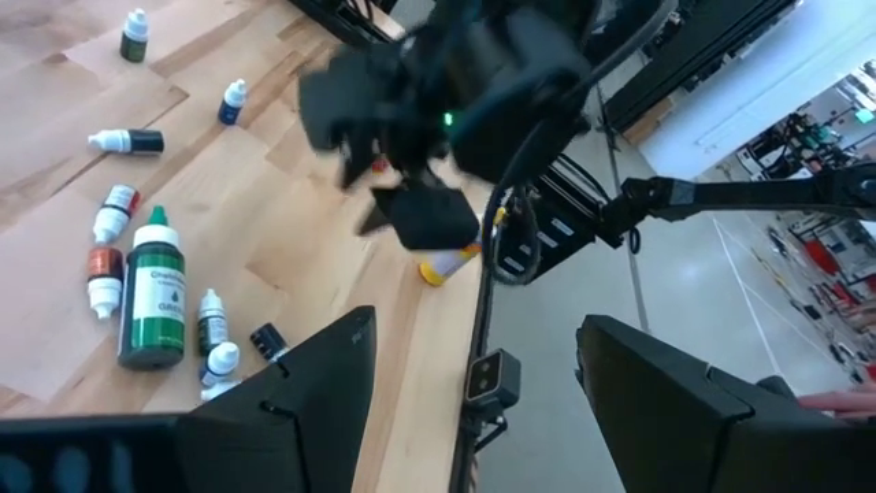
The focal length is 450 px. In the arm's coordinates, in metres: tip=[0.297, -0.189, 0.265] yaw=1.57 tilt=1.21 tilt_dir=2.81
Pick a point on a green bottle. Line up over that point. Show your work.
Green bottle: at (153, 301)
Going straight down, the gripper lands: below the picture
Gap right in the picture ≈ -0.062 m
Gap up in the picture ≈ 0.103 m
Picture right, in the arm's axes = (cos(yaw), sin(yaw)) = (cos(1.57), sin(1.57)) = (0.001, 1.000)
Picture up, in the arm's axes = (-sin(yaw), cos(yaw)) = (-1.000, 0.001)
Move = gap right × picture right + gap up × picture up = -0.062 × (0.001, 1.000) + 0.103 × (-1.000, 0.001) = (-0.103, -0.062) m
Goal = tip + move = (0.297, -0.189) + (-0.103, -0.062) = (0.194, -0.251) m
Length of the move = √((-0.103)² + (-0.062)²) = 0.120 m
Lined up to begin with (within 0.02 m)? 0.120 ≥ 0.02, so no
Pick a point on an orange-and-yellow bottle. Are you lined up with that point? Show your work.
Orange-and-yellow bottle: at (442, 262)
Going straight down, the gripper lands: below the picture
Gap right in the picture ≈ 0.156 m
Gap up in the picture ≈ 0.243 m
Picture right, in the arm's axes = (cos(yaw), sin(yaw)) = (cos(1.57), sin(1.57)) = (0.001, 1.000)
Picture up, in the arm's axes = (-sin(yaw), cos(yaw)) = (-1.000, 0.001)
Move = gap right × picture right + gap up × picture up = 0.156 × (0.001, 1.000) + 0.243 × (-1.000, 0.001) = (-0.243, 0.156) m
Goal = tip + move = (0.297, -0.189) + (-0.243, 0.156) = (0.054, -0.033) m
Length of the move = √((-0.243)² + 0.156²) = 0.289 m
Lined up (within 0.02 m)? 0.289 ≥ 0.02, so no
